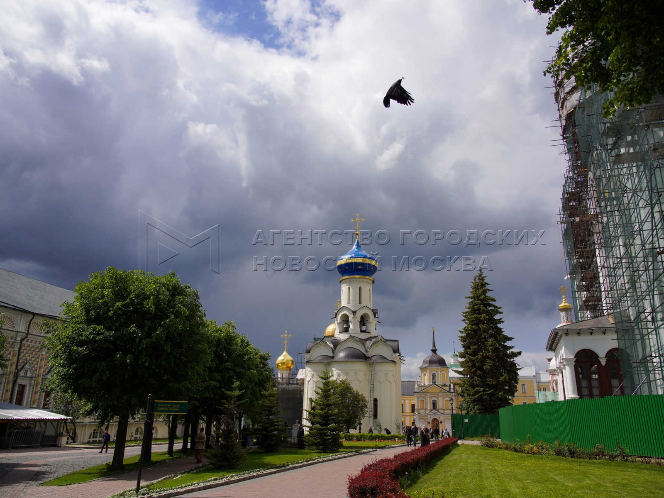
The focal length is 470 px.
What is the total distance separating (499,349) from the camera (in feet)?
104

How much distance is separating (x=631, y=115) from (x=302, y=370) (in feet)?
198

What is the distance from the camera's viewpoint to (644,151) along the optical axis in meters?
17.5

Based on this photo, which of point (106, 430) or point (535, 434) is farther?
point (106, 430)

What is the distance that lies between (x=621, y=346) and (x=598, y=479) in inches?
449

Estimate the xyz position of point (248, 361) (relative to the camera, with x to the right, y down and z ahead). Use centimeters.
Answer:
(-476, 645, 2699)

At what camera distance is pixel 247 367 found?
2711 cm

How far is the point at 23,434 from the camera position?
28.6 meters

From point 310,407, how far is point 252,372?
60.3 feet

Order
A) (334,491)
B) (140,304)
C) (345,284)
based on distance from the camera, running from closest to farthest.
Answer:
(334,491) → (140,304) → (345,284)

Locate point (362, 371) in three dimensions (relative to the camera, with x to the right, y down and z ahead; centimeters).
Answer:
(274, 1113, 4241)

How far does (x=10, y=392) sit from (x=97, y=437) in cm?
800

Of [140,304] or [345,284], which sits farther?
[345,284]

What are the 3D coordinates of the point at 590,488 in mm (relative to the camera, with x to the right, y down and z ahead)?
(5742, 5319, 10278)

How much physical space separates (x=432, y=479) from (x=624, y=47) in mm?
11167

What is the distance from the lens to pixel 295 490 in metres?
11.8

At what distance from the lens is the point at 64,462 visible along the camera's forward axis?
20655 mm

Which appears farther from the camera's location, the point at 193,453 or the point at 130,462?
the point at 193,453

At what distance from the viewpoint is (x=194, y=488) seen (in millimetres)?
11970

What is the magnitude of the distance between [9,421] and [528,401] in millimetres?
71545

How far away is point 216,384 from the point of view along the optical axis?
23352 millimetres

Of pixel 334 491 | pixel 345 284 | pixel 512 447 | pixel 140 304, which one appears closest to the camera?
pixel 334 491

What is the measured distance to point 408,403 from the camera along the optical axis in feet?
254
